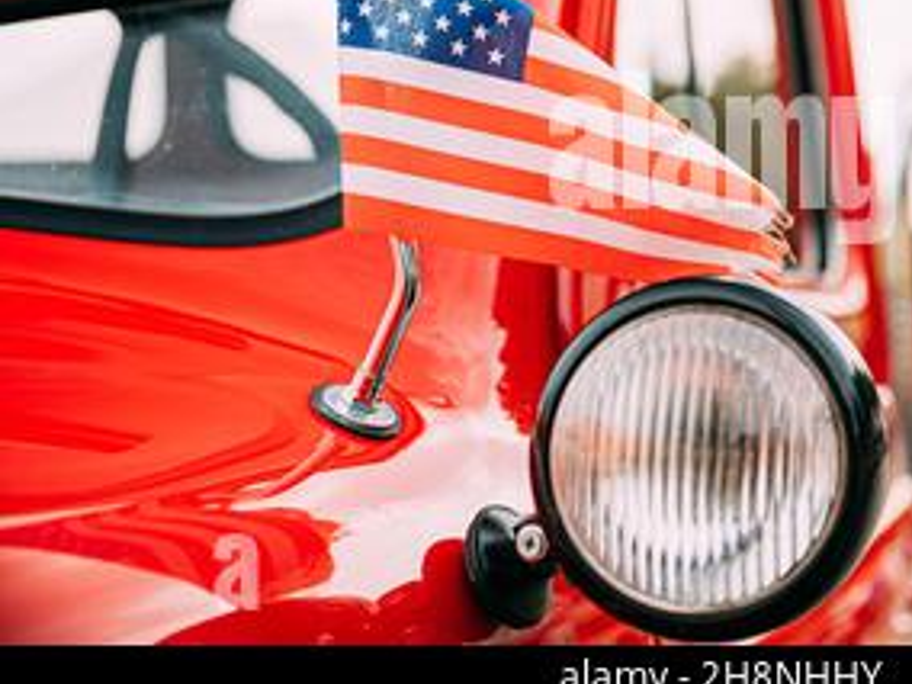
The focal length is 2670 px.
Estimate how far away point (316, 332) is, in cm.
157.3
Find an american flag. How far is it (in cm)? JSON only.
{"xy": [512, 123], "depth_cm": 155.2}
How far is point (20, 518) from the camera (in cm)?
133.0
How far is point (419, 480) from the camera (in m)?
1.461
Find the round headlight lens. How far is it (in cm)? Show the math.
Position in the image: (708, 460)
Edges: (666, 631), (749, 287)
Size in pixels = sqrt((749 - 666)^2 + (631 - 287)^2) = 354 px
Real size ≈ 18.1 cm
Distance from the camera = focal length * real size / size in pixels = 2670 * 18.1 / 354 = 136.5 cm
